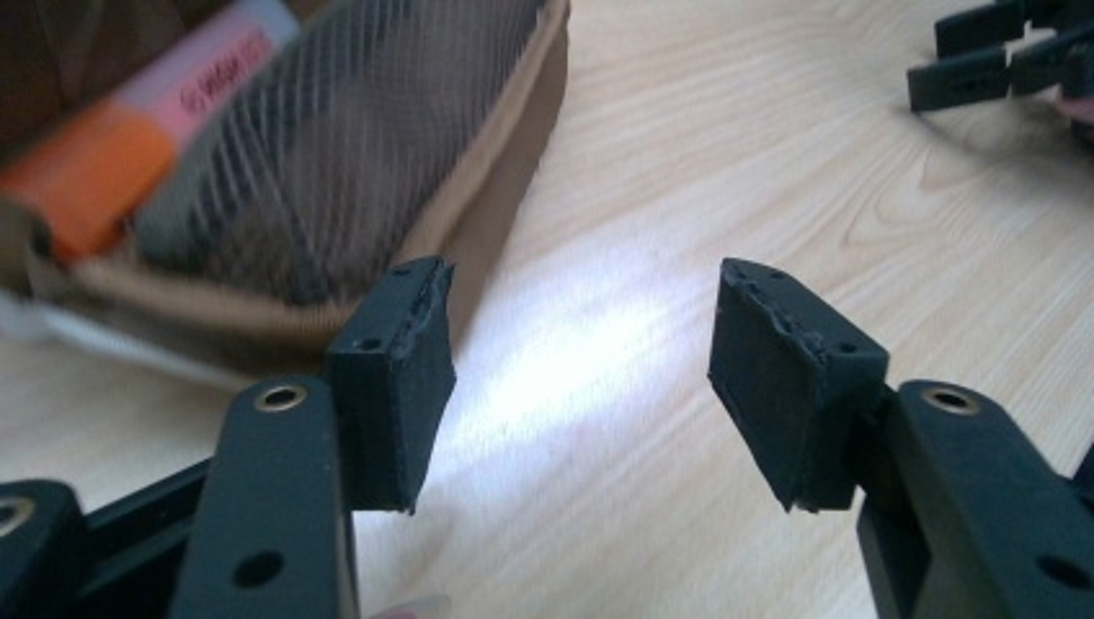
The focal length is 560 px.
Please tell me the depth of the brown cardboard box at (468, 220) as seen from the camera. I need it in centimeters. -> 14.6 cm
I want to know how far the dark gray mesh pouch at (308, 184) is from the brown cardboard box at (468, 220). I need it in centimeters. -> 4.1 cm
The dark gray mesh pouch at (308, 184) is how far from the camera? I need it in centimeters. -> 11.9 cm
